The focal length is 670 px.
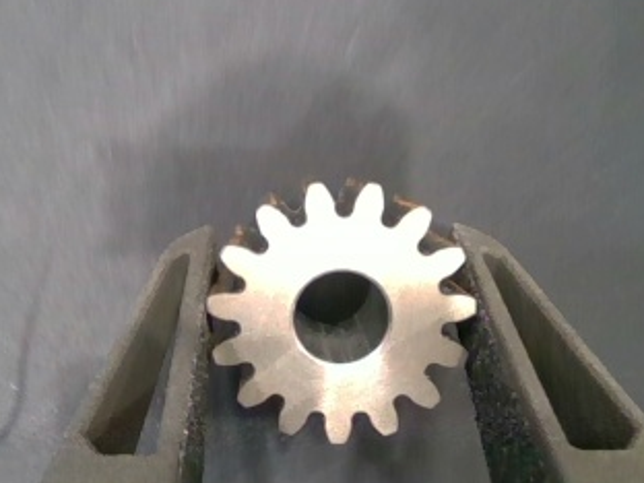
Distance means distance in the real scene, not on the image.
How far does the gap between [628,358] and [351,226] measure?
0.077 m

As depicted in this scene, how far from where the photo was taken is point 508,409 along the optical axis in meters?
0.091

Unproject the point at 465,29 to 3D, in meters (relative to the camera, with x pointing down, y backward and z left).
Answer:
(-0.040, -0.134, -0.027)

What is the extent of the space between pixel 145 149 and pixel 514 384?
8.2 centimetres

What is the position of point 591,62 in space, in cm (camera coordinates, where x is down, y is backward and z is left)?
(-3.4, -13.7, -5.2)

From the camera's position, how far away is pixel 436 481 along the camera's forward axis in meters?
0.145

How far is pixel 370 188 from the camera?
0.336 feet

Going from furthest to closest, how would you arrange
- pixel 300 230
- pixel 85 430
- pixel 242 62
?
pixel 242 62 → pixel 300 230 → pixel 85 430

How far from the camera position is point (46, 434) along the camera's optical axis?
137 millimetres

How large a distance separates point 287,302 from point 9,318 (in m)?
0.067

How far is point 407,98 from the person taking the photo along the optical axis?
134 millimetres

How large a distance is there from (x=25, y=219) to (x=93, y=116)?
0.025 meters

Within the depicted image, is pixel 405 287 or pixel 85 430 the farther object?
pixel 405 287

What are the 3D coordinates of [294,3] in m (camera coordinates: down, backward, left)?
(-0.045, -0.131, 0.006)

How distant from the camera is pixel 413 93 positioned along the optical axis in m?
0.134

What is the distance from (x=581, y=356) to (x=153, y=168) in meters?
0.085

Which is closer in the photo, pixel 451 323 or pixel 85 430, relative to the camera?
pixel 85 430

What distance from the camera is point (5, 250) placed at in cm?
13.2

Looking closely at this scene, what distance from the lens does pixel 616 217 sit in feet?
0.461

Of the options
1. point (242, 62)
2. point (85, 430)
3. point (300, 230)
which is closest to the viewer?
point (85, 430)

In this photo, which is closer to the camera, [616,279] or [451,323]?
[451,323]

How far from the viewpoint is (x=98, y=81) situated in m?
0.129
